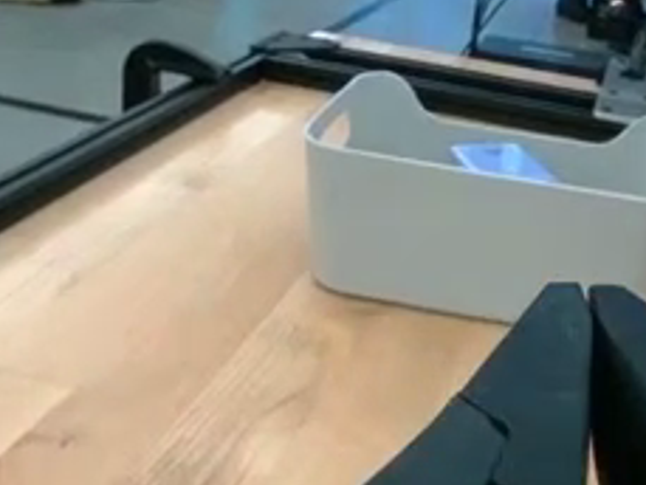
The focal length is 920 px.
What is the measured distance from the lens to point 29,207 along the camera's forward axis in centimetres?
54.3

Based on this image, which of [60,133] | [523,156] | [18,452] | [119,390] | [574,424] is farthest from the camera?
[60,133]

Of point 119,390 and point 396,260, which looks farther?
point 396,260

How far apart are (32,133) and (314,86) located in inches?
87.76

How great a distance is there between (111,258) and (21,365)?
9.6 centimetres

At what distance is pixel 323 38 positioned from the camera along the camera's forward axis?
33.46 inches

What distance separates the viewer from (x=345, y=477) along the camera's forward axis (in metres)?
0.362

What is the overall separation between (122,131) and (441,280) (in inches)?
10.55

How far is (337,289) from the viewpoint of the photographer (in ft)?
1.572

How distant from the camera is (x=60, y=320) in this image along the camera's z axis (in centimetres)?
45.1

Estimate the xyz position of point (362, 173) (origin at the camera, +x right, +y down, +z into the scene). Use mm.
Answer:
(20, -33, 438)

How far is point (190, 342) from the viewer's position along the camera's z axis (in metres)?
0.438

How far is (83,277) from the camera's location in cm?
48.5

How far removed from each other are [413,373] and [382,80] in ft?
0.647

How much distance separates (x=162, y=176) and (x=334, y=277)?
172mm

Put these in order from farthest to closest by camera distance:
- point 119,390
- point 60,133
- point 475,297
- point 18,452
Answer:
point 60,133, point 475,297, point 119,390, point 18,452

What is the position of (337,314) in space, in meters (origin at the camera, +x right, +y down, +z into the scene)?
(0.009, 0.035, 0.464)

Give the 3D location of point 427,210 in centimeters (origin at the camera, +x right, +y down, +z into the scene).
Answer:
(5.0, -1.6, 43.7)

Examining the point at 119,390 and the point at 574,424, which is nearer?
the point at 574,424

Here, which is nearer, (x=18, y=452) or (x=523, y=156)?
(x=18, y=452)

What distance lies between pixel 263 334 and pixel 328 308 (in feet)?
0.126

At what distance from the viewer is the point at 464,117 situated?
2.414 ft

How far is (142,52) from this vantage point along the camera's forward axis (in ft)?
2.419
